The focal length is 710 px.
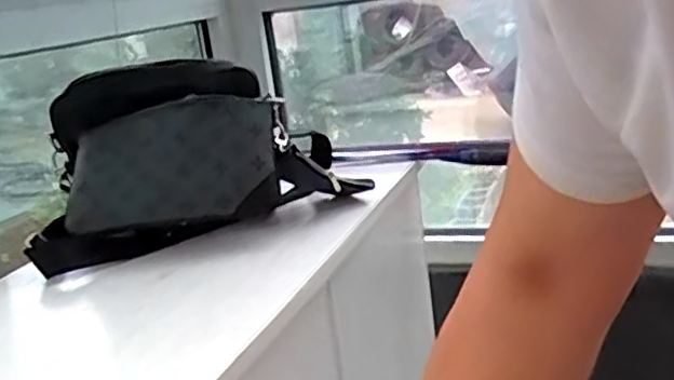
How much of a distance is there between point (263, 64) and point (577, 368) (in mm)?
934

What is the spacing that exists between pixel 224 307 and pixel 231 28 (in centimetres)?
67.5

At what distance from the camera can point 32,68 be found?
88.7cm

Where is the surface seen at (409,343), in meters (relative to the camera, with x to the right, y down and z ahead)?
(0.101, 0.213, 0.986)

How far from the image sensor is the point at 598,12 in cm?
26.8

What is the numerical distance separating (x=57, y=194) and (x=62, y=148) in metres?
0.229

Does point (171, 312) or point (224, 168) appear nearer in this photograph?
point (171, 312)

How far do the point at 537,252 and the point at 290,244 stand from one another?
0.394 meters

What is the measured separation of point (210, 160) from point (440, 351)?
0.410 meters

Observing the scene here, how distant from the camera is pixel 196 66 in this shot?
78.6 centimetres

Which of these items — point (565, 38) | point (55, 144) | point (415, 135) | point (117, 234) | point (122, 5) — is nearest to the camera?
point (565, 38)

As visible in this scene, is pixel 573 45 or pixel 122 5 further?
pixel 122 5

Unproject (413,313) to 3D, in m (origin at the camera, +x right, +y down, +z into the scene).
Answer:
(0.107, 0.175, 1.004)

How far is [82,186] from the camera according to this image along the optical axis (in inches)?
29.42

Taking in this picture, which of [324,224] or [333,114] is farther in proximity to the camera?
[333,114]

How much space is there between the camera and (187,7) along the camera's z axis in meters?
1.104

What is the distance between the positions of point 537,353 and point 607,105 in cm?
15.4

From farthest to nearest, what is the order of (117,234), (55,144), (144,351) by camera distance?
(55,144)
(117,234)
(144,351)

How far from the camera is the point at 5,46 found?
0.797 metres

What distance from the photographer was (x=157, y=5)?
3.405 feet

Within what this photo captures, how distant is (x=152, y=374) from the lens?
1.856 feet

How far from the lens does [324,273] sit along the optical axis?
0.680 meters

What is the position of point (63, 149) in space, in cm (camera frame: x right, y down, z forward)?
(-31.7, -4.7, 82.4)
